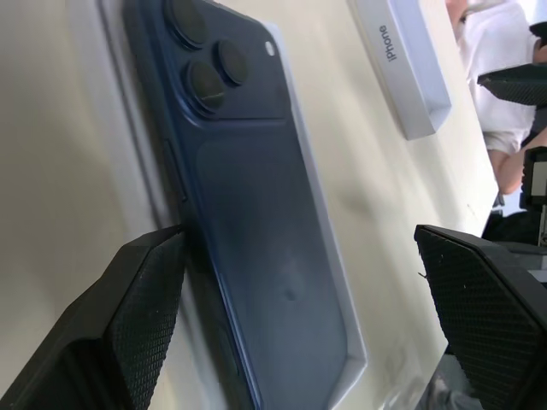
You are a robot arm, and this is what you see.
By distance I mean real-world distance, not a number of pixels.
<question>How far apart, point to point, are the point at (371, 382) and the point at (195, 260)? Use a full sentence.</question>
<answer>The direct distance between the point at (371, 382) and the point at (195, 260) works out to 15.4 cm.</answer>
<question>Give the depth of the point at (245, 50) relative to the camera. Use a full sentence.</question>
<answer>Relative to the camera, the point at (245, 50) sits at a depth of 12.7 cm.</answer>
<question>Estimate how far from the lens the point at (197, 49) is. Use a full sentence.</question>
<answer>From where the picture was taken, the point at (197, 49) is about 10.3 cm away.</answer>
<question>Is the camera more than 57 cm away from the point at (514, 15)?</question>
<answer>Yep</answer>
